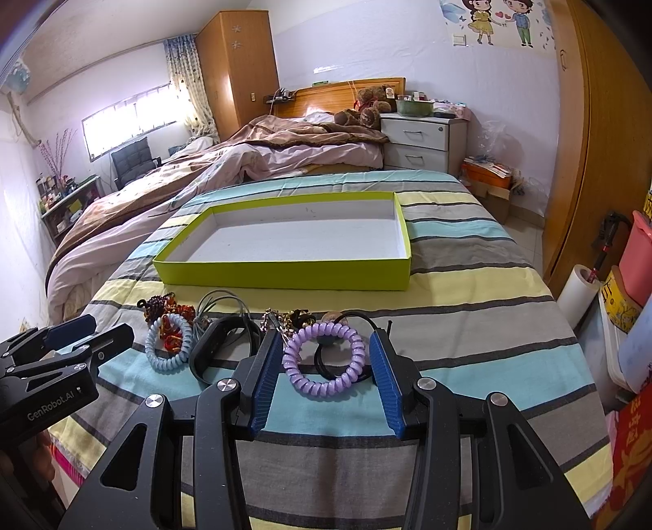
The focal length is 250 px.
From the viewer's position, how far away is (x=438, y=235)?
27.2cm

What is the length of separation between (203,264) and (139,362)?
11.6 centimetres

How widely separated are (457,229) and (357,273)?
0.539 feet

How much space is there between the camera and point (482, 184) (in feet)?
3.789

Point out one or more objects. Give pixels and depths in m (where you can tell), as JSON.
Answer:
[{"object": "thin black band", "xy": [326, 359]}, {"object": "table", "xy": [469, 326], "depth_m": 0.171}, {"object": "blue coil", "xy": [168, 347], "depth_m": 0.179}, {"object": "green tray", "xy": [285, 273], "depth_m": 0.219}, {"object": "black strap", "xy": [218, 343], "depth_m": 0.180}]

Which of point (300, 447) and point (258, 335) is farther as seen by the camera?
point (258, 335)

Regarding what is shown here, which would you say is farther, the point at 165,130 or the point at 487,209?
the point at 165,130

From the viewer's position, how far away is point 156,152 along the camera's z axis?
7.017 feet

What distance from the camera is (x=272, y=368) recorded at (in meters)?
0.096

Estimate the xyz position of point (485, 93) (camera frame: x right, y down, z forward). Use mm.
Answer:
(984, -1095, 979)

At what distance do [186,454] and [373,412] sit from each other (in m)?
0.125

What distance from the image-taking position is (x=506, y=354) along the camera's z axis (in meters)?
0.143

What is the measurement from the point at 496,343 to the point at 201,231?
1.250 feet

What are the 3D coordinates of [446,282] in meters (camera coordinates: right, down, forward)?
(0.114, 0.008, 0.213)

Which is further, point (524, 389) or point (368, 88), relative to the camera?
point (368, 88)

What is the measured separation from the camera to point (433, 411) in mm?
63

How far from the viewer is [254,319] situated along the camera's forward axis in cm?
20.8

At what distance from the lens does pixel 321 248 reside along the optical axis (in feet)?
0.908
